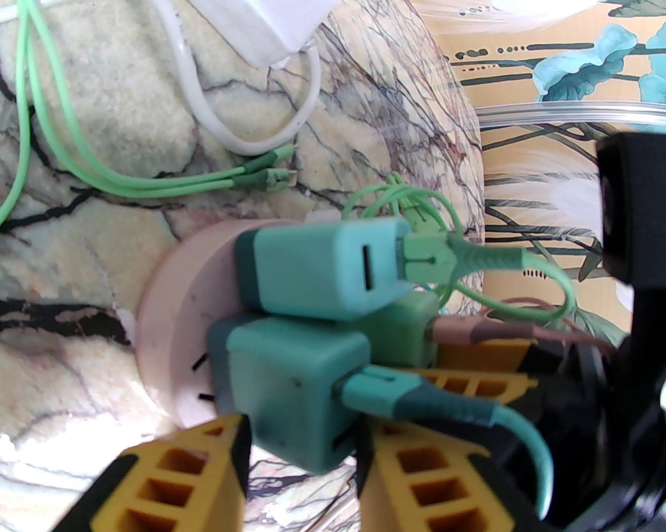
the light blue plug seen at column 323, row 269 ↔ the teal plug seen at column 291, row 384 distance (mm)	29
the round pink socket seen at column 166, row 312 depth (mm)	101
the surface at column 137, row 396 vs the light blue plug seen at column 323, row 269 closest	light blue plug seen at column 323, row 269
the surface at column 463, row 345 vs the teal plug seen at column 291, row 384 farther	surface at column 463, row 345
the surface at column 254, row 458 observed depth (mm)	159
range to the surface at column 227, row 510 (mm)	60
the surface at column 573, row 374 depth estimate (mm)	80
